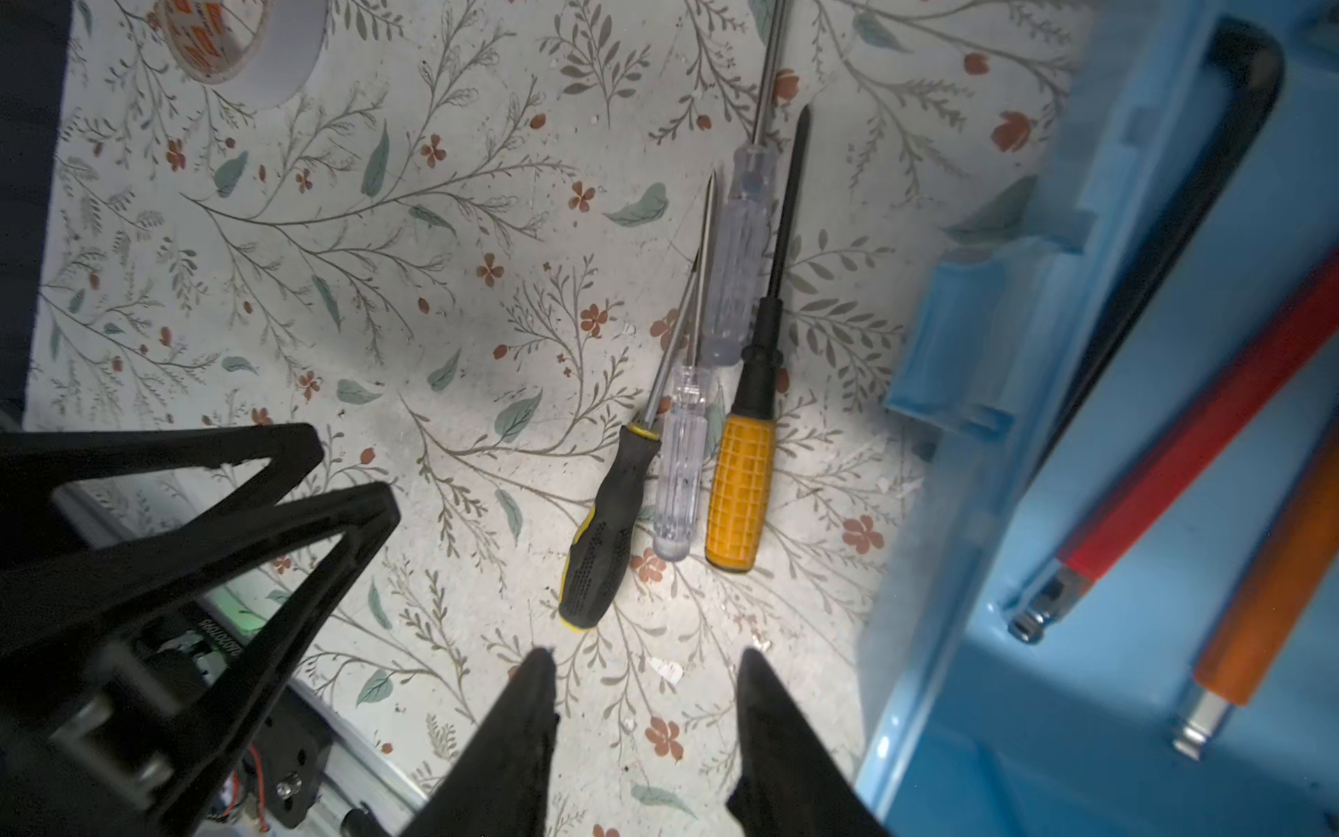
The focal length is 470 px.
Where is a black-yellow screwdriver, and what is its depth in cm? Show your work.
Location: (602, 545)
Opposite edges: (574, 628), (704, 256)
Size in the image = sqrt((704 - 574)^2 + (628 - 256)^2) = 394 px
Physical size ≈ 15.0 cm
Distance from the camera = focal length * physical size / size in the image = 470 * 15.0 / 394 = 17.9 cm
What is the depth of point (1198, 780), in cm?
14.9
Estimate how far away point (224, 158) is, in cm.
27.2
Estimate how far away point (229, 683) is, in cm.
11.4
